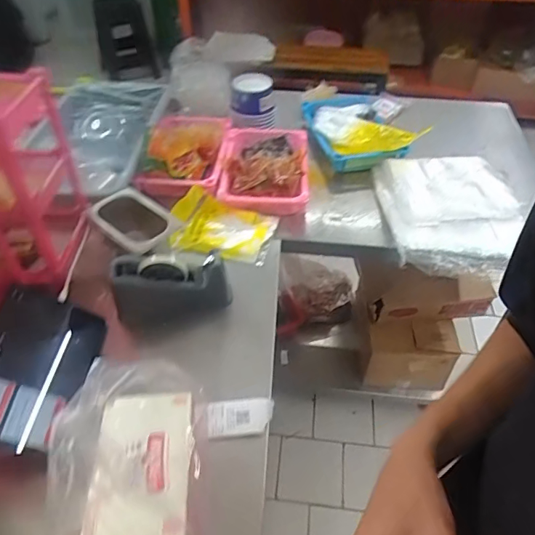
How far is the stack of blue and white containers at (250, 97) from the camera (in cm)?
120.3
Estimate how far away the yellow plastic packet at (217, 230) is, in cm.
94.8
